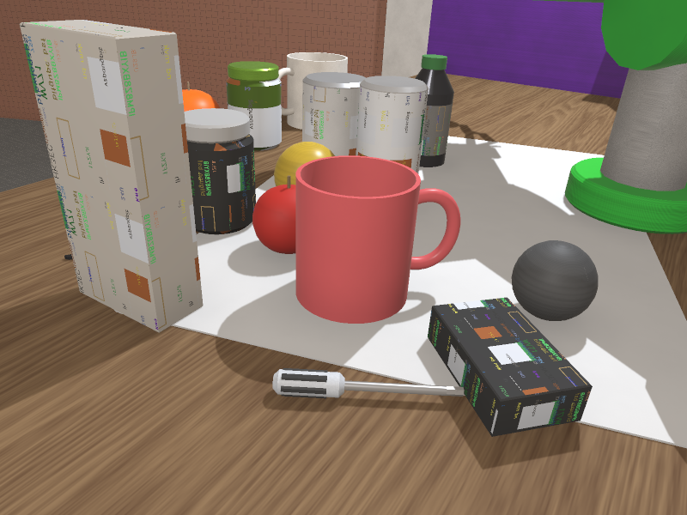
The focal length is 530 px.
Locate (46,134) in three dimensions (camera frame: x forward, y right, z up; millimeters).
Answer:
(330, -184, 76)

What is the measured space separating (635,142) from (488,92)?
65.3 cm

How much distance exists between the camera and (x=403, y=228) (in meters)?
0.348

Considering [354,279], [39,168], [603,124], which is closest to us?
[354,279]

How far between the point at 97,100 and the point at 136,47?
0.127 feet

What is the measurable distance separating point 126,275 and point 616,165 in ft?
1.564

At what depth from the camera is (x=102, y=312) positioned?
0.370m

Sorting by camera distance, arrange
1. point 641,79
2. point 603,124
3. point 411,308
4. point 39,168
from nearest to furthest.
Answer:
point 411,308
point 641,79
point 603,124
point 39,168

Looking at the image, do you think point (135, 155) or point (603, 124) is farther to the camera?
point (603, 124)

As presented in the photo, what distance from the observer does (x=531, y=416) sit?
0.282 metres

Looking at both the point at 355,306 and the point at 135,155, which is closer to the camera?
the point at 135,155

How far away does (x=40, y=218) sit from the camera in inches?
19.53

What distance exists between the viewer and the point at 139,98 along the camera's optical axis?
0.934 feet

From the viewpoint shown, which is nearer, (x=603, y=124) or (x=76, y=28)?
(x=76, y=28)

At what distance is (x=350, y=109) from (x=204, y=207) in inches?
7.99

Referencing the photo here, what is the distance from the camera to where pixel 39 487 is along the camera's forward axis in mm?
246

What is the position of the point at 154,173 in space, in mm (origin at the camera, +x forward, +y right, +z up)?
(308, -109, 48)

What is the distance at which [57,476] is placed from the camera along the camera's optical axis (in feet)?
0.825

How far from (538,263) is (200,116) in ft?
0.981

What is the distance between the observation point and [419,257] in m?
0.400

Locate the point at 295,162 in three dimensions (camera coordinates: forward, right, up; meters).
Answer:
(0.496, -0.044, 0.088)

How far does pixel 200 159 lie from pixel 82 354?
0.184 meters

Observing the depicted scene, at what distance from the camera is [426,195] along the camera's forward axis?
37.2 centimetres
